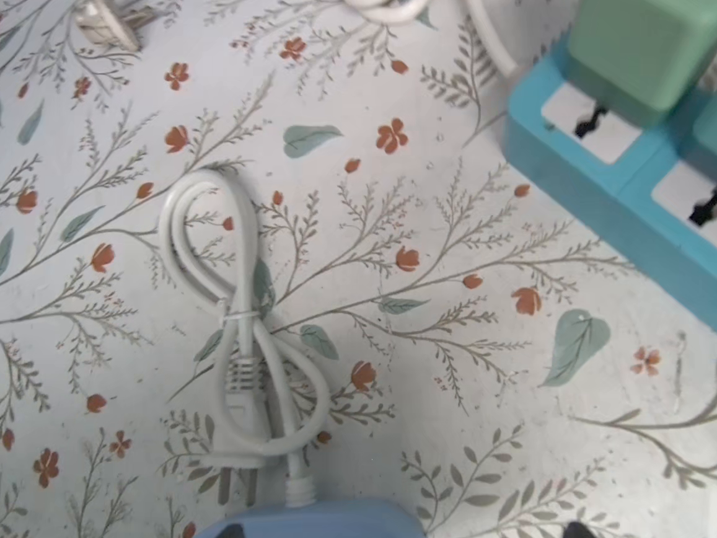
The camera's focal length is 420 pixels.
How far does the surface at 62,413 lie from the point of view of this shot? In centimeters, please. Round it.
23 centimeters
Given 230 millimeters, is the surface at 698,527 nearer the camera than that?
Yes
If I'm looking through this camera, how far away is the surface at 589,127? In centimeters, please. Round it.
15 centimeters
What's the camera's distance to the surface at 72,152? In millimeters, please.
281 millimeters
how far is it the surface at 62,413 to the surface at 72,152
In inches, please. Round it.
6 inches
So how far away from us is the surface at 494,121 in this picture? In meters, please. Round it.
0.20 meters
